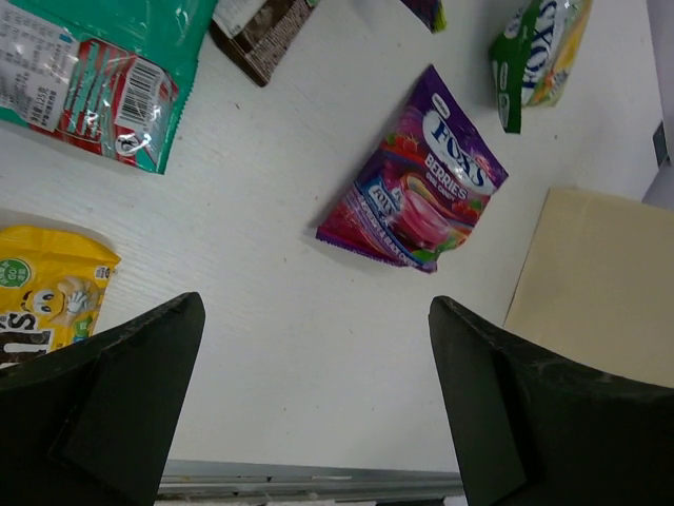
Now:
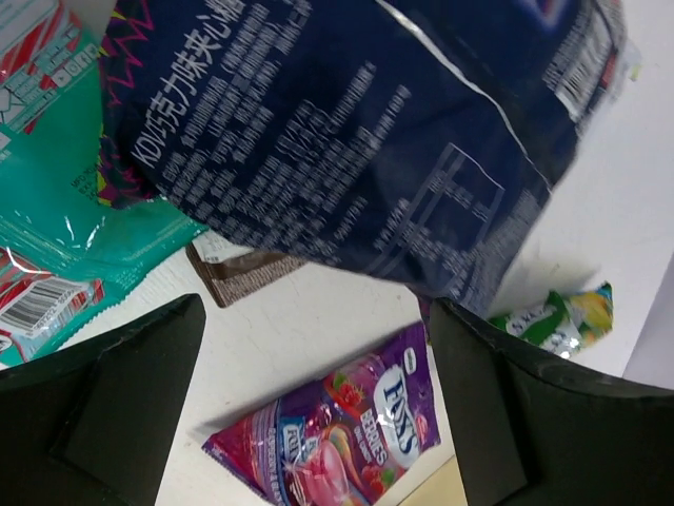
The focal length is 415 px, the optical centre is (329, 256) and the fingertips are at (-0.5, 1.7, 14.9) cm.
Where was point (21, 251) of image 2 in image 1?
[108, 37]
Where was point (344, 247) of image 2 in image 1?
out of view
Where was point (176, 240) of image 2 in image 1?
[204, 12]
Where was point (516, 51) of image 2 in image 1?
out of view
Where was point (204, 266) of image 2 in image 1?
[231, 44]
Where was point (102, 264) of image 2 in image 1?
[165, 47]
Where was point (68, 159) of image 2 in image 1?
out of view
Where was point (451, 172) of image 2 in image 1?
out of view
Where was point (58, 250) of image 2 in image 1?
[131, 29]
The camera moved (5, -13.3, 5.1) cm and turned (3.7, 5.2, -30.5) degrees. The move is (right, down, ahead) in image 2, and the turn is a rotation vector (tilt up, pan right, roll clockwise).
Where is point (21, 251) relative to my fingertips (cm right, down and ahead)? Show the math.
In image 1: (108, 37)
Lens distortion: small
Without the rotation = (108, 37) rotated by (-3.7, -5.2, 30.5) degrees = (207, -29)
Parallax in y = -29 − 251 = -280 px
Pixels from centre = -29 − 256 = -285 px
Depth = (focal length × move down − pixels from centre × move ahead) ÷ parallax = (415 × (-13.3) − (-285) × 5.1) ÷ (-280) = (-5519.5 − (-1453.5)) ÷ (-280) = -4066 ÷ (-280) = 14.5 cm
Right of the camera = (x − centre x) × depth ÷ focal length = (21 − 329) × 14.5 ÷ 415 = -10.8 cm
Down from the camera = (y − centre y) × depth ÷ focal length = (251 − 256) × 14.5 ÷ 415 = -0.2 cm
From the fingertips = (right, down, depth) − fingertips = (-10.8, -0.2, 14.5) − (-0.5, 1.7, 14.9) = (-10.3, -1.9, -0.4) cm
Would the fingertips close on that exact spot? no
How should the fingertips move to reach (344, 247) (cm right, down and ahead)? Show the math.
In image 1: out of view, so can't triangulate
Depth by eye ≈ 13.6 cm
Right of the camera = (x − centre x) × depth ÷ focal length = (344 − 329) × 13.6 ÷ 415 = 0.5 cm
Down from the camera = (y − centre y) × depth ÷ focal length = (247 − 256) × 13.6 ÷ 415 = -0.3 cm
From the fingertips = (right, down, depth) − fingertips = (0.5, -0.3, 13.6) − (-0.5, 1.7, 14.9) = (1.0, -2.0, -1.3) cm
Would the fingertips close on that exact spot? no
